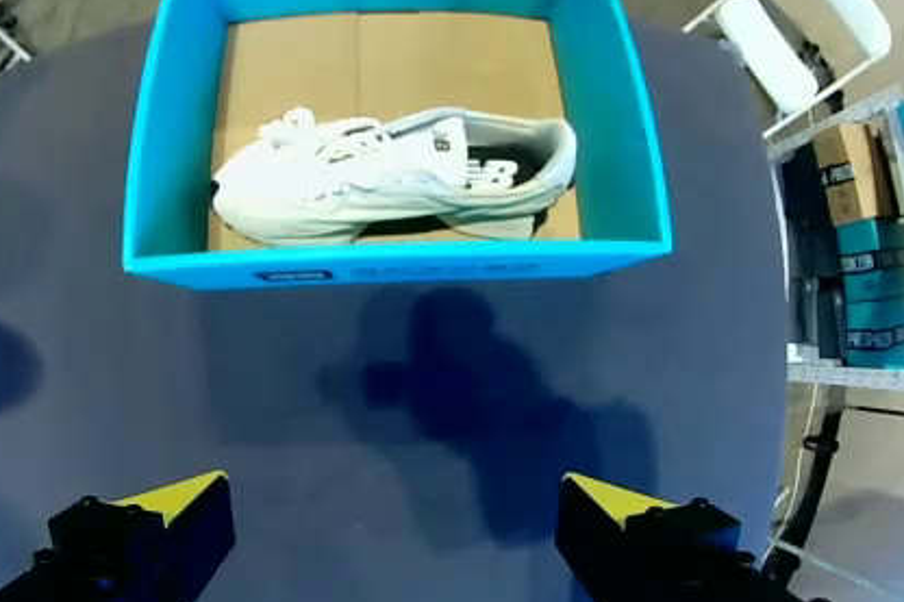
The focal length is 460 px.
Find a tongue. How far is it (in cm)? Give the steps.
Location: (437, 148)
Edge pixels: (394, 152), (466, 152)
Span in the image = 466 - 394 = 72 px
Real span: about 4.9 cm
Depth = focal length * real span / span in the image = 460 * 4.9 / 72 = 31.3 cm
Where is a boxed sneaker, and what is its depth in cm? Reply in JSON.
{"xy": [350, 18], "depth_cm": 41.1}
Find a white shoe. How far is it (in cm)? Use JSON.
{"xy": [311, 183], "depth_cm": 31.9}
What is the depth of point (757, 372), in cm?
41.9
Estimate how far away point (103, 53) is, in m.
0.41
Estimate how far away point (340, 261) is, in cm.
28.4
